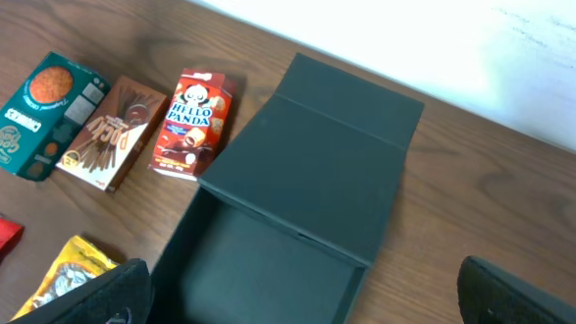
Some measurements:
**For a robot that picked up the Hello Panda pack, which way would it carry it to reach the yellow snack bag at (80, 262), left or right in the frame?**
left

**which way does the yellow snack bag at (80, 262) move in the image to get to the Hello Panda pack, up or down?**
up

**Which way in the image, up or down, should the robot move the brown stick-biscuit box at (100, 156) to put it at the yellow snack bag at (80, 262)?**
down

**The brown stick-biscuit box at (100, 156) right or left of gripper?**
left

